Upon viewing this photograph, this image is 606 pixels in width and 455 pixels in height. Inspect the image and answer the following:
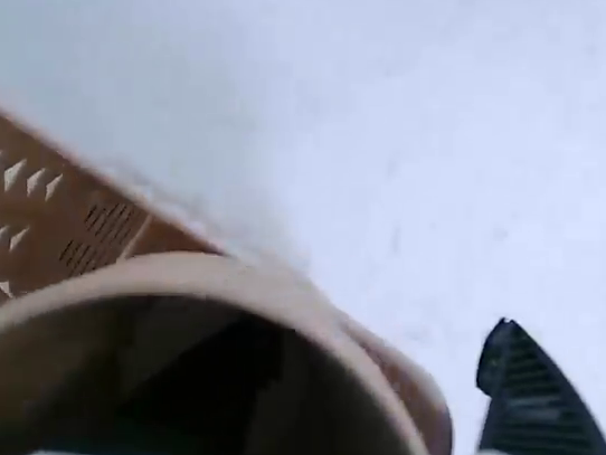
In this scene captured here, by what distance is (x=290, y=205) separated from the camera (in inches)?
9.21

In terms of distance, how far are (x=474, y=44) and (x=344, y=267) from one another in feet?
0.395

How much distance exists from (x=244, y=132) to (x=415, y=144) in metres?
0.080

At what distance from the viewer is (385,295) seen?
0.239m

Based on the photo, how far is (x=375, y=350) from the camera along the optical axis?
0.239 meters

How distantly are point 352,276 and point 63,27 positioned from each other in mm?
172

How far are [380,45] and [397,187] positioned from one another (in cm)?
6.6

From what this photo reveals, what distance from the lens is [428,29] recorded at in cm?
23.6

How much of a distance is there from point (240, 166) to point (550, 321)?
0.165m

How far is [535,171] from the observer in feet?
0.788

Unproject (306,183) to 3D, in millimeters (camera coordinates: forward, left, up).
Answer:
(234, -2, 20)

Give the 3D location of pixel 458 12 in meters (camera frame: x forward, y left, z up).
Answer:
(0.237, -0.072, 0.099)

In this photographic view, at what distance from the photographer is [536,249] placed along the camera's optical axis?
0.791ft

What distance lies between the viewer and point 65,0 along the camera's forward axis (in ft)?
0.743

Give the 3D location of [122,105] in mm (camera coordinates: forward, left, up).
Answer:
(229, 81, 55)

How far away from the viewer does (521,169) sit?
240 millimetres

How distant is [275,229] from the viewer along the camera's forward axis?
0.234m

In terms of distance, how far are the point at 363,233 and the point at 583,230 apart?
10.5cm
